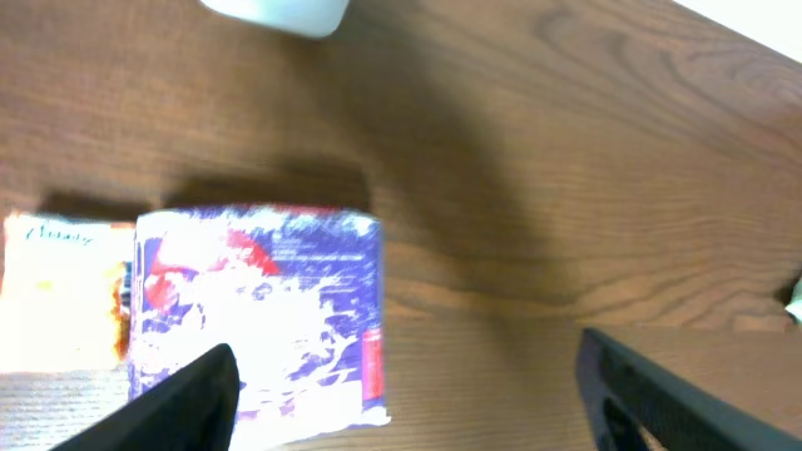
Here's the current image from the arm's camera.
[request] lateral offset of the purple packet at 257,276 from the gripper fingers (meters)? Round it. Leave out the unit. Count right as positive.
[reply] -0.07
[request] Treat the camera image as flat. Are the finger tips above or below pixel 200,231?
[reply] below
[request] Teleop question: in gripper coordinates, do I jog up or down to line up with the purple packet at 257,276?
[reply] down
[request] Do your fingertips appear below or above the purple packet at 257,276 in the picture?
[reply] below
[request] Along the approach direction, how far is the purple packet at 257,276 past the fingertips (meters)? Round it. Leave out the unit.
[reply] 0.10
